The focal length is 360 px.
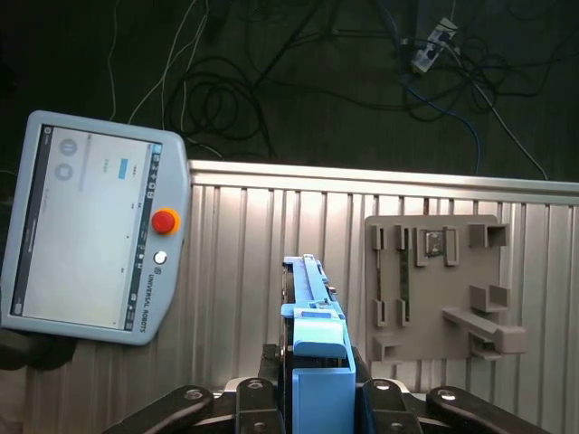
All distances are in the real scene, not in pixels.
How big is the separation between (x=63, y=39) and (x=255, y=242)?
133.3cm

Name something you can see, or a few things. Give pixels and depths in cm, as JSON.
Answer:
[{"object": "teach pendant", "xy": [90, 240], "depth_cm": 48.5}, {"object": "ribbed metal table", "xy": [244, 226], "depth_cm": 52.7}, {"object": "grey fixture plate", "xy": [440, 280], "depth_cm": 53.7}, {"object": "disk", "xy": [312, 297], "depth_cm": 14.3}]

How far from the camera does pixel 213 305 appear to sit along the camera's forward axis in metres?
0.52

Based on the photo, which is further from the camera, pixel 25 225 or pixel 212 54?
pixel 212 54

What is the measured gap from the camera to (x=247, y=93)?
1.36 metres

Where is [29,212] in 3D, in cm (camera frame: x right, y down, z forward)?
(-35.0, -1.3, 47.6)

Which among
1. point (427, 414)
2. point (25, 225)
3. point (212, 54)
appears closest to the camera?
point (427, 414)

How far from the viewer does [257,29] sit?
4.463 feet

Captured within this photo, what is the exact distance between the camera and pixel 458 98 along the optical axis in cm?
141.2

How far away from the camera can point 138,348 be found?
1.690 ft

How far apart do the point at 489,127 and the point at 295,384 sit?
159.5cm

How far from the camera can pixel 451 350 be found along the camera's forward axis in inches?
21.24

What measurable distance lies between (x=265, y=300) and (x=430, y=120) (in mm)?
1178

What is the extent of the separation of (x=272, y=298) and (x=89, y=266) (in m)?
0.26

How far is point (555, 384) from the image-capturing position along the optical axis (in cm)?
55.8

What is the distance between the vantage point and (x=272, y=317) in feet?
1.73

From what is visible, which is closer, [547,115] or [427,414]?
[427,414]

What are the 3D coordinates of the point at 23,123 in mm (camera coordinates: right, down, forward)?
(-989, -365, 1314)
